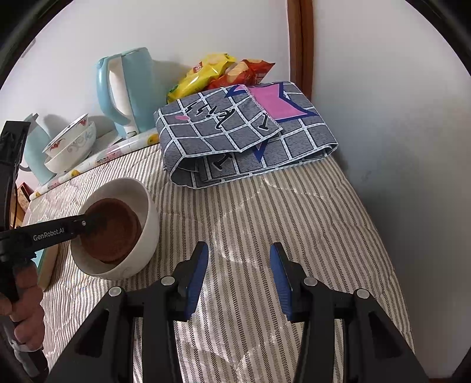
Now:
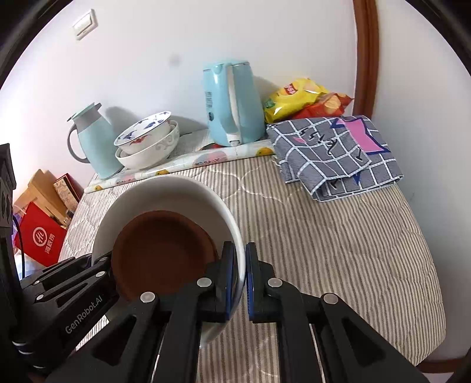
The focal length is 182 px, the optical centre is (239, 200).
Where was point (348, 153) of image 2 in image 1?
[248, 123]
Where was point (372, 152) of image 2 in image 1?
[287, 118]
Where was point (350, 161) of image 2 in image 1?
[248, 132]
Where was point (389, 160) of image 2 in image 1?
[312, 125]
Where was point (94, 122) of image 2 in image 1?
[32, 131]
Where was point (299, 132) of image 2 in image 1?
[185, 109]
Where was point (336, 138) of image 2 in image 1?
[233, 108]
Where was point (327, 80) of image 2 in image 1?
[252, 53]
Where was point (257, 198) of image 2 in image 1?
hidden
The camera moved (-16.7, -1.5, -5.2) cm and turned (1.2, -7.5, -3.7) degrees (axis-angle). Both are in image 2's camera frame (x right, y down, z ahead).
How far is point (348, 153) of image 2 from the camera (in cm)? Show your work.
Match in image 1: (248, 123)
Lens distortion: too large to triangulate
Depth by eye ≈ 31.3 cm
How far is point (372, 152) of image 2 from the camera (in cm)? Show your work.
Match in image 1: (287, 118)
Lens distortion: too large to triangulate
Depth by eye ≈ 30.0 cm
